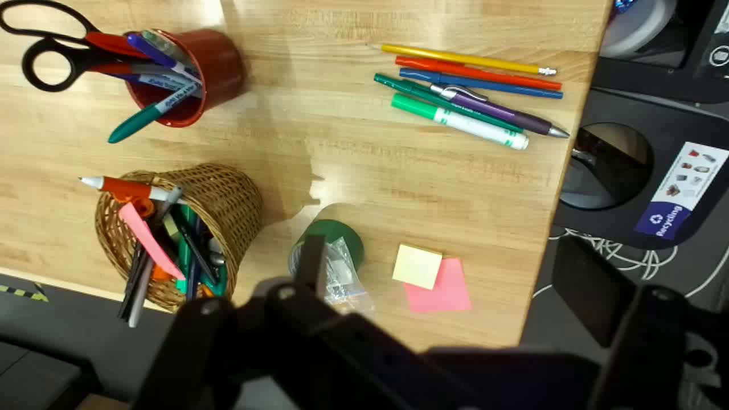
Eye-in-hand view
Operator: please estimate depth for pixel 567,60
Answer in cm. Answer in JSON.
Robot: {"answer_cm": 36.9}
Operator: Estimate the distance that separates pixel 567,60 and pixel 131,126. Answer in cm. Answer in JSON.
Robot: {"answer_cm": 39.8}
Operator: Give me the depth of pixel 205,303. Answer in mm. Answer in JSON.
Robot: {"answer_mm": 104}
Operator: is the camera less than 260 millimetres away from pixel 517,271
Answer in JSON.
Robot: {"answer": false}
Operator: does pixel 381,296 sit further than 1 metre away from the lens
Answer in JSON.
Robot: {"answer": false}
